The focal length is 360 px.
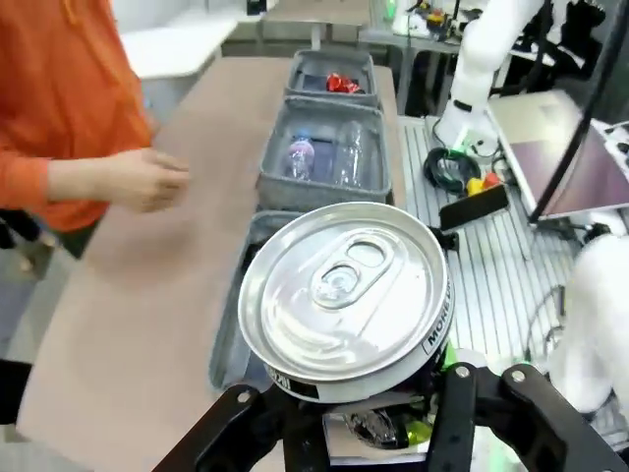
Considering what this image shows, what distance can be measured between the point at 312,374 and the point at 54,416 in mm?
532

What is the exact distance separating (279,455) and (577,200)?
3.025 feet

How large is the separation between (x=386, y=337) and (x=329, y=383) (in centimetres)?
1.8

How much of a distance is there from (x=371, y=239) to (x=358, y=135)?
68.6 cm

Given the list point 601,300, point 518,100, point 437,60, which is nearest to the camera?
point 601,300

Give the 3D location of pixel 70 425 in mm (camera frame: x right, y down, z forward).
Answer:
(-350, 263, 375)

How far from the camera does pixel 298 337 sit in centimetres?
8.9

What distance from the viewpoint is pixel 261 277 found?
102 millimetres

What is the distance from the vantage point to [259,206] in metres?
0.615

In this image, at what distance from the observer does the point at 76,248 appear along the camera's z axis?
27.83 inches

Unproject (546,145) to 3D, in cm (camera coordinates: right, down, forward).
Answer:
(74.7, -30.9, 94.8)

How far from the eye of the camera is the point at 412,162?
0.977 m

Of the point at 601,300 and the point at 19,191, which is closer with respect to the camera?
the point at 601,300

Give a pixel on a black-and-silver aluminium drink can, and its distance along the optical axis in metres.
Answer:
(345,300), 0.091 metres

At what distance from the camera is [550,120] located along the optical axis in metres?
1.024

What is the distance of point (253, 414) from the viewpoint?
93mm

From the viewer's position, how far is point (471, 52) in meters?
0.765

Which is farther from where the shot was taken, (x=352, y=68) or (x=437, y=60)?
(x=437, y=60)
